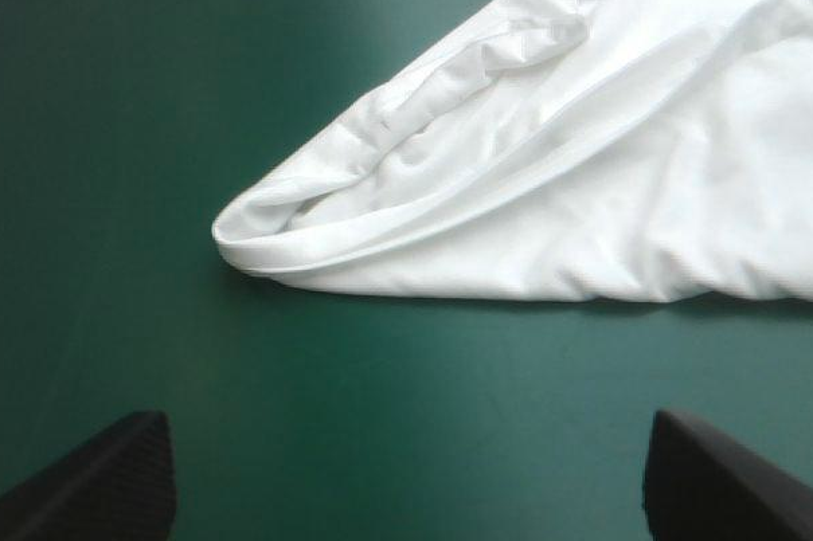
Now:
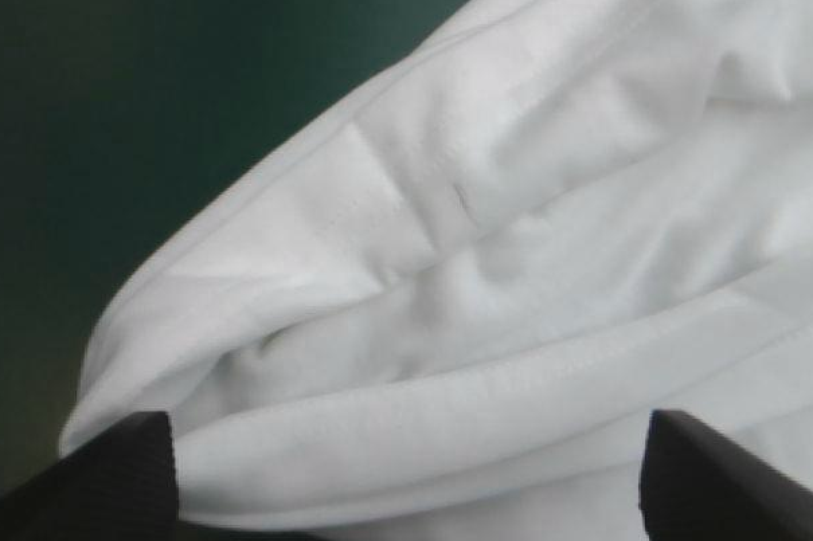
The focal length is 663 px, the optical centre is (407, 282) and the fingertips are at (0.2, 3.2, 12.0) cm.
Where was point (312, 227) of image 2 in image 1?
[323, 161]
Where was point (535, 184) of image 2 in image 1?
[417, 112]
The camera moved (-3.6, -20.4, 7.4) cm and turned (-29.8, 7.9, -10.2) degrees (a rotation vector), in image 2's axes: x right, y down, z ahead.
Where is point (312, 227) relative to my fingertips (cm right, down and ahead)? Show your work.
In image 1: (323, 161)
Lens distortion: small
Corrected for the turn = (323, 161) rotated by (29.8, -7.9, 10.2) degrees = (255, -317)
Disparity in y = -317 - 227 = -544 px
Pixels from centre = -317 - 282 = -599 px
Depth = (focal length · move down - pixels from centre · move ahead) / disparity = (663 · (-20.4) - (-599) · 7.4) / (-544) = (-13525.2 - (-4432.6)) / (-544) = -9092.6 / (-544) = 16.7 cm
Right of the camera = (x - centre x) · depth / focal length = (312 - 407) · 16.7 / 663 = -2.4 cm
Down from the camera = (y - centre y) · depth / focal length = (227 - 282) · 16.7 / 663 = -1.4 cm
Offset = (right, down, depth) - fingertips = (-2.4, -1.4, 16.7) - (0.2, 3.2, 12.0) = (-2.6, -4.6, 4.7) cm
Between the fingers? no
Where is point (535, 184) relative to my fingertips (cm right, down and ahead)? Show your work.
In image 1: (417, 112)
Lens distortion: small
Corrected for the turn = (417, 112) rotated by (29.8, -7.9, 10.2) degrees = (390, -366)
Disparity in y = -366 - 184 = -550 px
Pixels from centre = -366 - 282 = -648 px
Depth = (focal length · move down - pixels from centre · move ahead) / disparity = (663 · (-20.4) - (-648) · 7.4) / (-550) = (-13525.2 - (-4795.2)) / (-550) = -8730 / (-550) = 15.9 cm
Right of the camera = (x - centre x) · depth / focal length = (535 - 407) · 15.9 / 663 = 3.1 cm
Down from the camera = (y - centre y) · depth / focal length = (184 - 282) · 15.9 / 663 = -2.4 cm
Offset = (right, down, depth) - fingertips = (3.1, -2.4, 15.9) - (0.2, 3.2, 12.0) = (2.9, -5.6, 3.9) cm
Between the fingers? no
